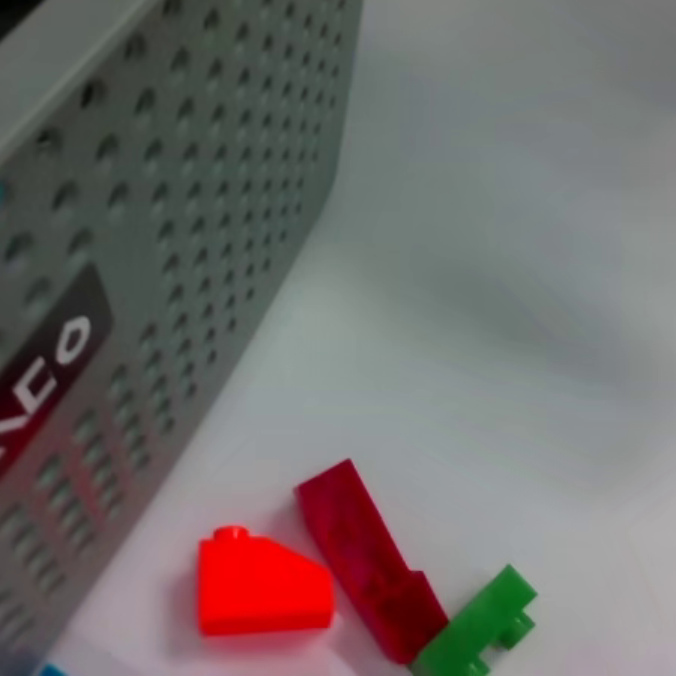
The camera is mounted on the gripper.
Tell me if the red block would slide into a 2 inches opening without touching the sides.

Yep

